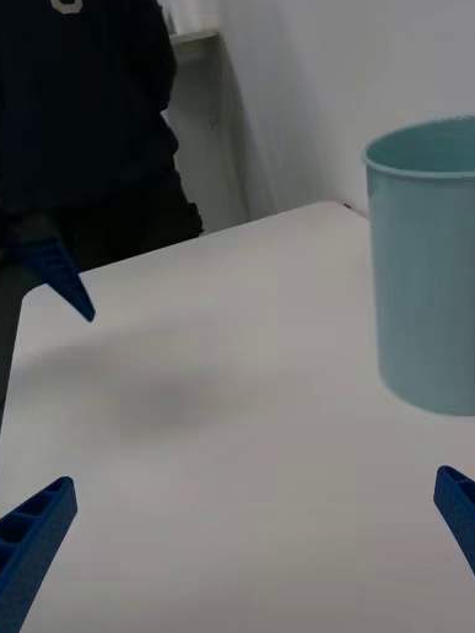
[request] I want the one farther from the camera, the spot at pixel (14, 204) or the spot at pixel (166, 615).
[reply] spot at pixel (14, 204)
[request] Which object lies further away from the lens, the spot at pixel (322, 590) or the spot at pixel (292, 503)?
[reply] spot at pixel (292, 503)
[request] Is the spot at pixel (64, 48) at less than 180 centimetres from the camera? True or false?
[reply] true
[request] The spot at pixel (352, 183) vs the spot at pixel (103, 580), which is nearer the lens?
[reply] spot at pixel (103, 580)
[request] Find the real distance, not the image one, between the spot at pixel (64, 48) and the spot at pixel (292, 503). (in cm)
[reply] 81.6
